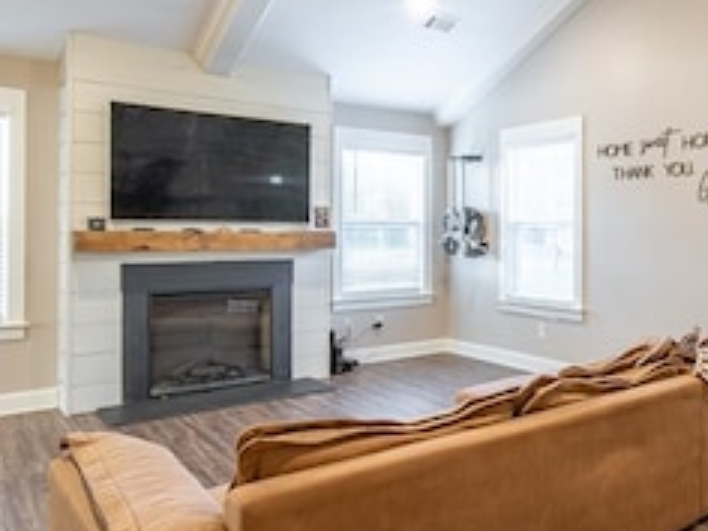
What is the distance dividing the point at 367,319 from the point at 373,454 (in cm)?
497

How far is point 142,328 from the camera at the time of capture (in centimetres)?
575

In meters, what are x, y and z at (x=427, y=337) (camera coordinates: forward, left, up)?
(7.32, -0.84, -0.73)

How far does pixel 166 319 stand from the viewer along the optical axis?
5966 mm

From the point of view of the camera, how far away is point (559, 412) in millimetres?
2400

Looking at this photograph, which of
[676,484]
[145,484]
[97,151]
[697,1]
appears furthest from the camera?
[97,151]

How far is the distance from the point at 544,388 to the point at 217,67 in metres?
4.24

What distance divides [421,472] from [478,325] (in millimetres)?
4981

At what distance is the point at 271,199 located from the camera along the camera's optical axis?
6176 mm

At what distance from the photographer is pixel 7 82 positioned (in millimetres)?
5785

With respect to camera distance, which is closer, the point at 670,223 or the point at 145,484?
the point at 145,484

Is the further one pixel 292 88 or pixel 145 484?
pixel 292 88

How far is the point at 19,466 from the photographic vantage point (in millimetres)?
4552

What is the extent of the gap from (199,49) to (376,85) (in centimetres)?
160

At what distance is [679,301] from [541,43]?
8.51 feet

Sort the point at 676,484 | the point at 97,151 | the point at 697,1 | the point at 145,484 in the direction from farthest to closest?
the point at 97,151 > the point at 697,1 > the point at 676,484 > the point at 145,484

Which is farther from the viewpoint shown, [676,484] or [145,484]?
[676,484]

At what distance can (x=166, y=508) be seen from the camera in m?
1.91

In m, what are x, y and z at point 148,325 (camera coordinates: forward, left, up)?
(5.79, 1.38, -0.42)

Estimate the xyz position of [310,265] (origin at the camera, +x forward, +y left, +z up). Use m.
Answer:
(6.39, 0.27, 0.01)

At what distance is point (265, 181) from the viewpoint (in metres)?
6.15

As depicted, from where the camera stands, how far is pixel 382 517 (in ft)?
6.60

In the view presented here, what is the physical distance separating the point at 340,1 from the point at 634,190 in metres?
2.60
